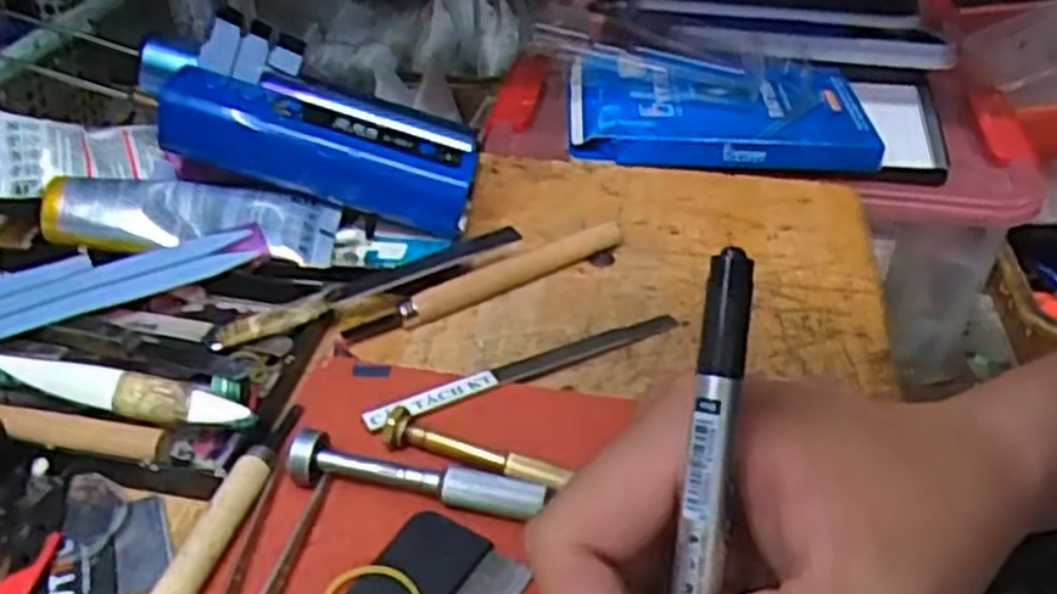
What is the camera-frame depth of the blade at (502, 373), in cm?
32.9
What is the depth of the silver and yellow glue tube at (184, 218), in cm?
36.6
